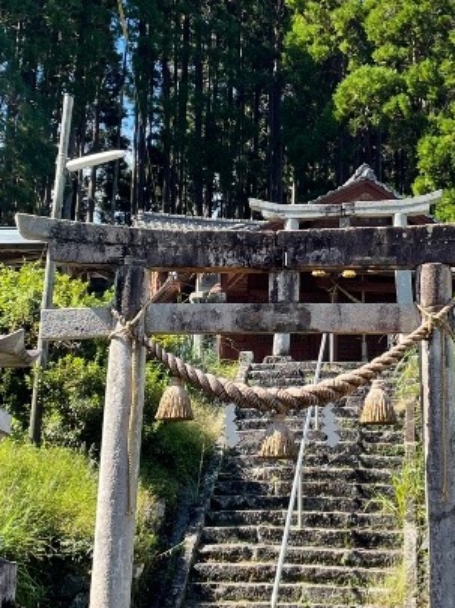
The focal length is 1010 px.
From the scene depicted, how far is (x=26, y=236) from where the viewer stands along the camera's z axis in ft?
30.0

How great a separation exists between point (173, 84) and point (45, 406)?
24.3 meters

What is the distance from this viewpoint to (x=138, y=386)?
912 cm

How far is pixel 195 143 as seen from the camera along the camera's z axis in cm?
3564

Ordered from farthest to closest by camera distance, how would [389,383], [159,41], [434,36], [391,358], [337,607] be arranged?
[159,41]
[434,36]
[389,383]
[337,607]
[391,358]

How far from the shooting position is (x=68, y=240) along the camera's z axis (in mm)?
9155

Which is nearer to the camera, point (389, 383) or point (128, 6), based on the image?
point (389, 383)

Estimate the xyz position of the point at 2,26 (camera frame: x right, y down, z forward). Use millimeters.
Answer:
(-6617, -8140, 29376)

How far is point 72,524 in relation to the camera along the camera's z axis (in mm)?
11486

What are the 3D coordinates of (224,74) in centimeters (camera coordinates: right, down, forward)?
(-14, -833, 3604)

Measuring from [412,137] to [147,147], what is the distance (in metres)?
10.8

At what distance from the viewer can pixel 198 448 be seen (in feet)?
49.7

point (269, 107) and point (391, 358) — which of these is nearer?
point (391, 358)

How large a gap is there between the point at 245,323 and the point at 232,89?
2948 centimetres

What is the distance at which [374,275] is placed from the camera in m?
22.8

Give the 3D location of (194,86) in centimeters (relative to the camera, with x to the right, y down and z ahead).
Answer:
(-125, -805, 3687)

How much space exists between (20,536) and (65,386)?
143 inches

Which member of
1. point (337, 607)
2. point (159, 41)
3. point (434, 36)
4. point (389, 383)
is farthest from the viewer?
point (159, 41)

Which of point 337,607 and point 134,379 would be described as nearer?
point 134,379

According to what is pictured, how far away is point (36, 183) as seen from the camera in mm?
29055

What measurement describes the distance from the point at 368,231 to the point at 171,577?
5623 millimetres

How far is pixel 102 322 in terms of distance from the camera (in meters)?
9.14

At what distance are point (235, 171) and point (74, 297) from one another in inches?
830
